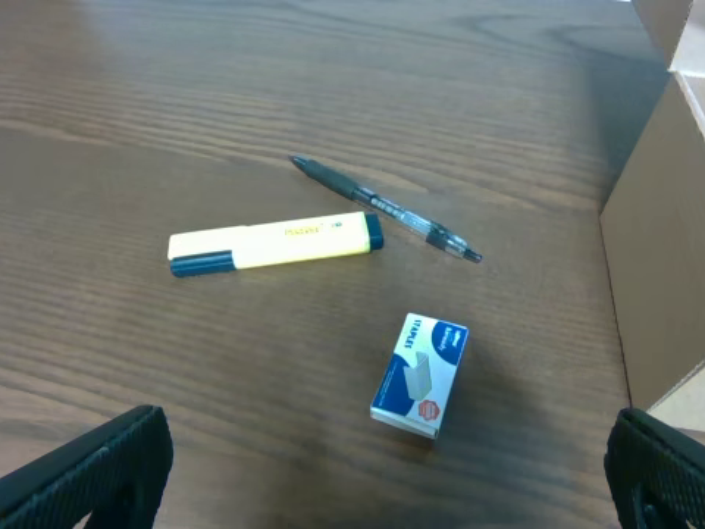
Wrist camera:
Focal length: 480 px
Of the spot at pixel (276, 250) and the spot at pixel (303, 503), which has the smaller depth?
Answer:
The spot at pixel (303, 503)
the depth at the spot at pixel (691, 256)?
Answer:
Approx. 0.178 m
Compute the depth difference, the spot at pixel (367, 290) minus the spot at pixel (520, 425).
Answer:
Approx. 0.050 m
Let me know the depth of the spot at pixel (97, 259).
Answer:
Approx. 0.280 m
